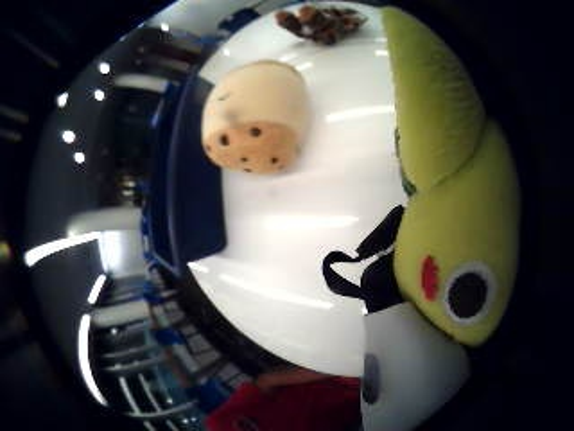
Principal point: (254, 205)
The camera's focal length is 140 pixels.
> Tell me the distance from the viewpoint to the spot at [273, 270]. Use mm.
179 mm.
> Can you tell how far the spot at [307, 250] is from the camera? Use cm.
14.8 cm.
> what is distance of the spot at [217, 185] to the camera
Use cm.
23.0 cm.
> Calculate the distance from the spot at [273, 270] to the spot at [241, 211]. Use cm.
10.0 cm.
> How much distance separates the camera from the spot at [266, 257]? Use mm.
186 mm.
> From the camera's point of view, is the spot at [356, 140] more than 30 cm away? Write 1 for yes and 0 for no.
0
